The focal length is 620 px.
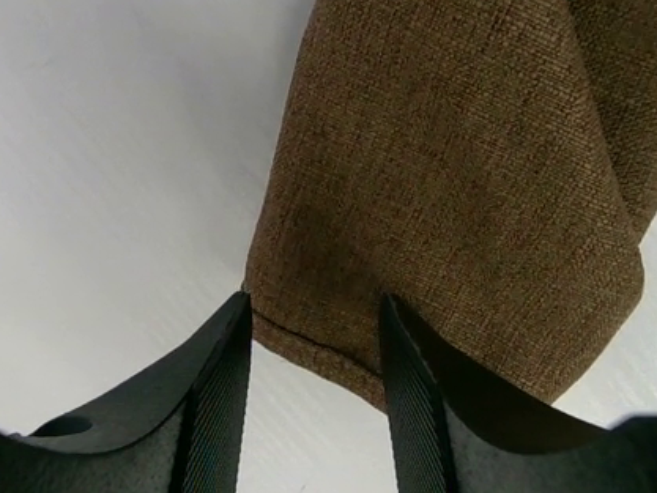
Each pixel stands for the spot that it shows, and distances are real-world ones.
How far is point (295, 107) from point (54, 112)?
0.071 m

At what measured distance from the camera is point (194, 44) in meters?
0.151

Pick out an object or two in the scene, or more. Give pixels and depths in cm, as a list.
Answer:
- case (452,122): 12.3 cm

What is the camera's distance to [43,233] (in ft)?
0.595

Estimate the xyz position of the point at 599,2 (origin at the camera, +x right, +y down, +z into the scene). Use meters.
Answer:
(0.052, -0.047, 0.117)

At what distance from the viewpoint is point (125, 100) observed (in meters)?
0.160

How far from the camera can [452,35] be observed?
11.4 cm

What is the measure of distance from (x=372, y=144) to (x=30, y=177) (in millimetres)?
102

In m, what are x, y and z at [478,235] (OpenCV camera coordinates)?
(0.032, -0.002, 0.133)

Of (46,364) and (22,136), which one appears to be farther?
(46,364)

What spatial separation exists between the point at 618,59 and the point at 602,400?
0.334 ft

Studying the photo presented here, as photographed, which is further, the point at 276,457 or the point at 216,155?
the point at 276,457

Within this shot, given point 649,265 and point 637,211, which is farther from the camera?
point 649,265

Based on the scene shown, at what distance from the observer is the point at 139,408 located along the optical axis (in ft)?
0.271

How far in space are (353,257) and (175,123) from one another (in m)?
0.059

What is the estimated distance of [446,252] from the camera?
13.8cm

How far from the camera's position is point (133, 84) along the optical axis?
15.7cm

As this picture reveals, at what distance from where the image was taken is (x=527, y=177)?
4.82 inches
